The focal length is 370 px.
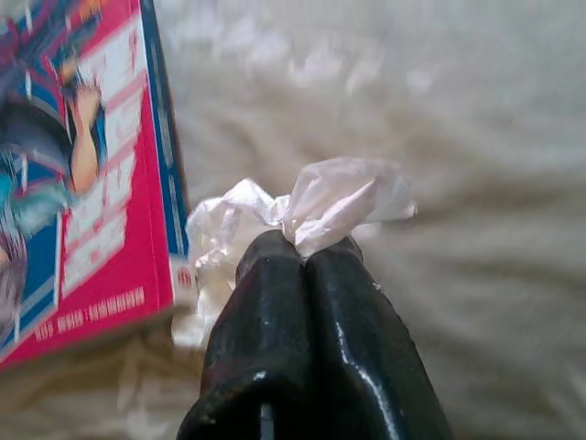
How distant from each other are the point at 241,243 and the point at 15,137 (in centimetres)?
14.7

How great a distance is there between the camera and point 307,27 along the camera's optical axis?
0.18 m

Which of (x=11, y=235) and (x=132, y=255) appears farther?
(x=11, y=235)

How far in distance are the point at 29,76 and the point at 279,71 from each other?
0.14 meters

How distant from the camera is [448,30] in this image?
0.529 ft

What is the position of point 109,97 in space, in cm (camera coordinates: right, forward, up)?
(-8.9, 17.9, 5.8)

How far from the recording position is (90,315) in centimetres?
13.6

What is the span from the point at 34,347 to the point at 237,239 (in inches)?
3.55

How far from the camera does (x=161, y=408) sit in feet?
0.43

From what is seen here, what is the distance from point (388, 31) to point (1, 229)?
0.20 meters

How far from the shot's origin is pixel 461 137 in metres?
0.14

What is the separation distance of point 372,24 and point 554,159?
10.0 centimetres

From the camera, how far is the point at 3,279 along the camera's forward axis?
0.511 ft

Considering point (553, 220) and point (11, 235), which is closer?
point (553, 220)

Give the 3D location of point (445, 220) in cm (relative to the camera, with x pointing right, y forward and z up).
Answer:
(5.3, 12.9, -0.1)

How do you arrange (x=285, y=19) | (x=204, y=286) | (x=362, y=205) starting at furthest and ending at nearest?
(x=285, y=19)
(x=204, y=286)
(x=362, y=205)

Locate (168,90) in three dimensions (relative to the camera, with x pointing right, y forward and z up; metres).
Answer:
(-0.063, 0.188, 0.065)

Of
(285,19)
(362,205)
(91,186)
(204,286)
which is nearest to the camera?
(362,205)

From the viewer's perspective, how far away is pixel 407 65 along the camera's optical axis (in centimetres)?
15.9

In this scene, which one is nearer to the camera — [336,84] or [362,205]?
[362,205]

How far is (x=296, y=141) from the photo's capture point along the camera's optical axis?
6.25 inches

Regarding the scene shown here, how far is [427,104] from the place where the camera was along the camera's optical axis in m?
0.15
